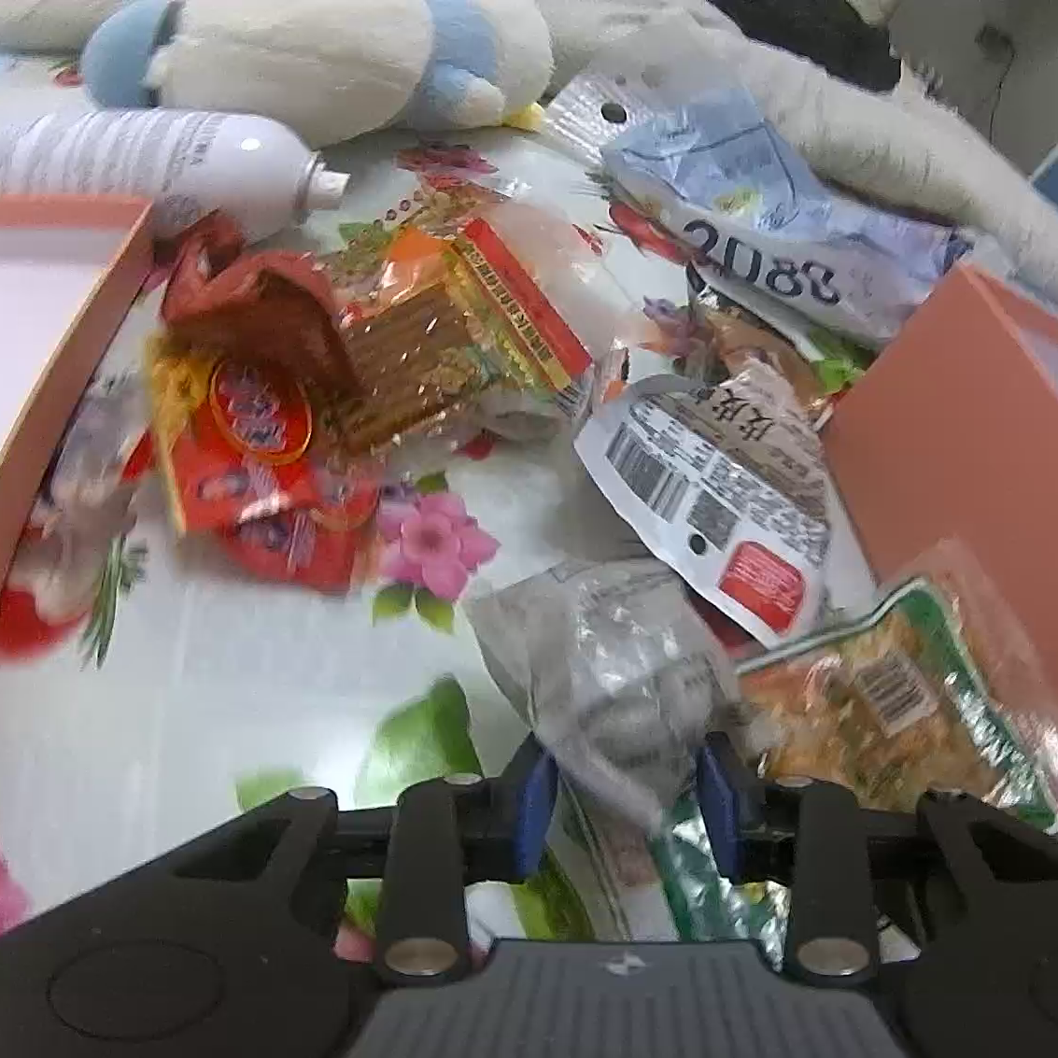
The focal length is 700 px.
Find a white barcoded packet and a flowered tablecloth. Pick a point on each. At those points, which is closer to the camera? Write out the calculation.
White barcoded packet: pixel (712, 469), depth ≈ 25.2 cm
Flowered tablecloth: pixel (190, 672), depth ≈ 16.2 cm
Compare the depths: 16.2 < 25.2
Answer: flowered tablecloth
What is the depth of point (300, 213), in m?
0.234
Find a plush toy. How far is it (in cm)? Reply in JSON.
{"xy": [331, 49], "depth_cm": 20.9}
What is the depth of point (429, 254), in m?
0.239
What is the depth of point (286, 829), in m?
0.084
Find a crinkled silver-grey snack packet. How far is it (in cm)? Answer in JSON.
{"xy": [619, 668], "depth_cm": 14.5}
